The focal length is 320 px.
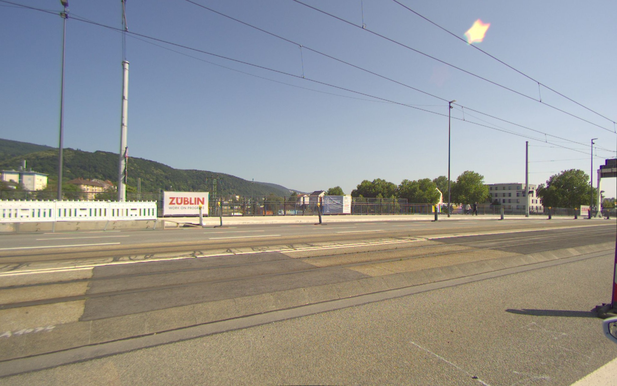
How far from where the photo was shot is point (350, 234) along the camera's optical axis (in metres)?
11.2

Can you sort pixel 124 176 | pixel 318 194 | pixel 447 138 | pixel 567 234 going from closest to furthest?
pixel 567 234
pixel 124 176
pixel 318 194
pixel 447 138

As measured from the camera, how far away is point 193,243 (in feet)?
28.4

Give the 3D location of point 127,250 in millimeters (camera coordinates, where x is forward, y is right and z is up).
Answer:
(7529, -4359, -1252)

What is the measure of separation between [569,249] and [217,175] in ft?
138

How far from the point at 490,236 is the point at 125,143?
66.3 ft

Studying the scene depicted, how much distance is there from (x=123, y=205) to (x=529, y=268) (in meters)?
17.3

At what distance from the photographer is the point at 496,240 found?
32.5 ft

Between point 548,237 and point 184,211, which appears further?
point 184,211

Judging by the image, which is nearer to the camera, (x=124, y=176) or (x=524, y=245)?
(x=524, y=245)

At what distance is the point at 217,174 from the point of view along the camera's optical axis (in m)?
45.4

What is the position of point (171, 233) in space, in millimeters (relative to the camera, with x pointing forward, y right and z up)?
(13366, -5871, -1541)

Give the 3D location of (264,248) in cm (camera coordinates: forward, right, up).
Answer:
(766, -112, -123)

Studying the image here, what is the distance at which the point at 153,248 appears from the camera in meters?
7.68

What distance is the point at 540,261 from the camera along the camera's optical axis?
7.50 meters

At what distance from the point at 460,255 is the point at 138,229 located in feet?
47.7

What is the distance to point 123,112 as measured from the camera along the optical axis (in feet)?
64.3

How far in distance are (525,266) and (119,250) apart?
30.3 ft

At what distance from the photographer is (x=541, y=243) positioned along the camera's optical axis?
9546 mm

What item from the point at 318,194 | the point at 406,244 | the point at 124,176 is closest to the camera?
the point at 406,244

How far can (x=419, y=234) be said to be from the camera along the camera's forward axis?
37.3 feet

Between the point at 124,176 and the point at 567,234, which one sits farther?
the point at 124,176

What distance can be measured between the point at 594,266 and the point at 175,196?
2485cm
